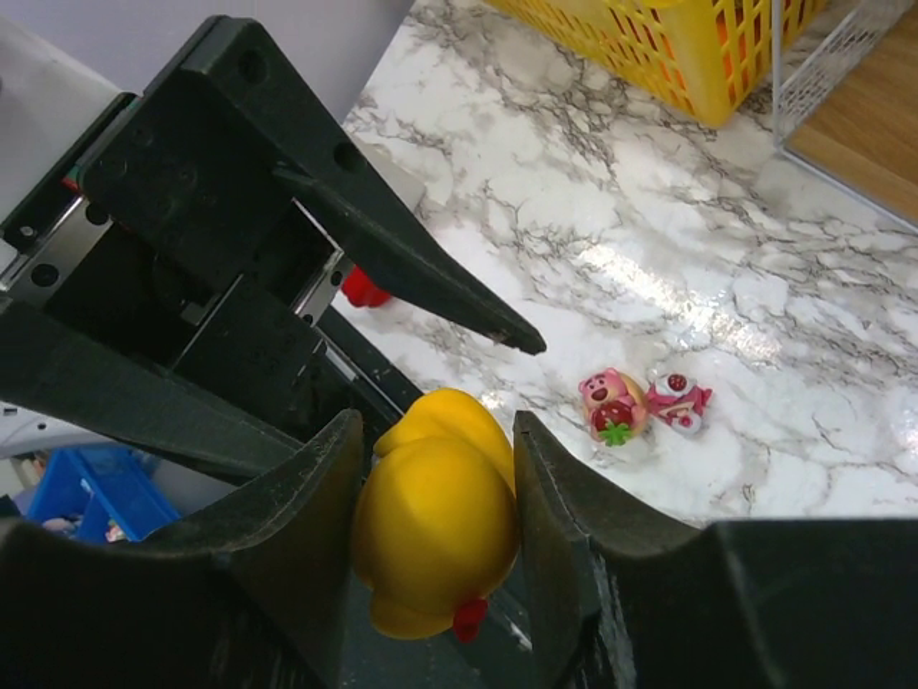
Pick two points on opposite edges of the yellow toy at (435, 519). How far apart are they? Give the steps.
True span ≈ 6.0 cm
Edges: (431, 635), (441, 389)
Span in the image = sqrt((441 - 431)^2 + (635 - 389)^2) = 246 px
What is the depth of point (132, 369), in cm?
13.7
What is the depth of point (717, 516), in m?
0.441
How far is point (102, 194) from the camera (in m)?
0.138
